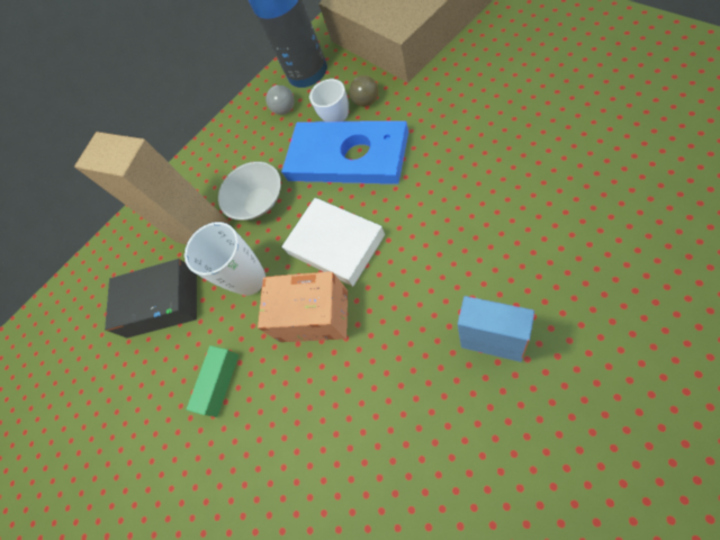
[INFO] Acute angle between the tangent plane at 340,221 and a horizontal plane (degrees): 0°
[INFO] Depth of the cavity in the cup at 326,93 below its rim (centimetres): 3.9 cm
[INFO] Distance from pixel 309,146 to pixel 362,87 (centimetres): 10.5 cm
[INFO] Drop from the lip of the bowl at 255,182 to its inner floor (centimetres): 2.8 cm
